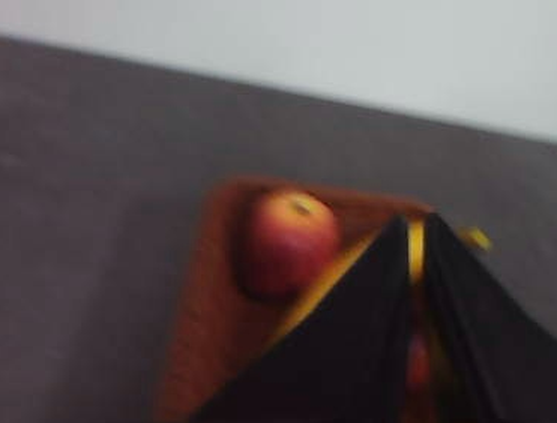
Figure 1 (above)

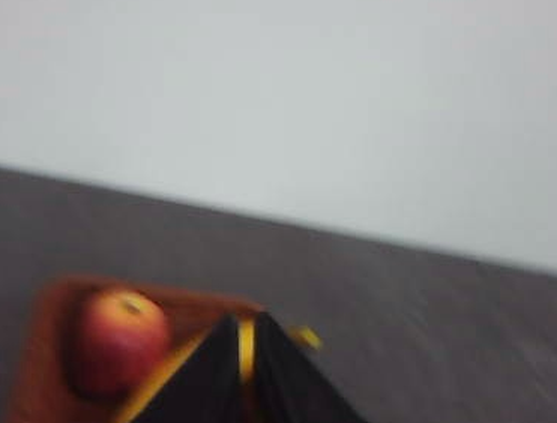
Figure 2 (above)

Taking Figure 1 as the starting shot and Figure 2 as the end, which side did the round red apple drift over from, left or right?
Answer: right
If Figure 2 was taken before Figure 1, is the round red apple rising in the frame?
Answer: yes
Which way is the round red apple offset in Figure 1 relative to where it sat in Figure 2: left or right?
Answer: right
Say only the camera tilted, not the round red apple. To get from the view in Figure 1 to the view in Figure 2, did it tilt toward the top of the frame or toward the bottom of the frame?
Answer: toward the top of the frame
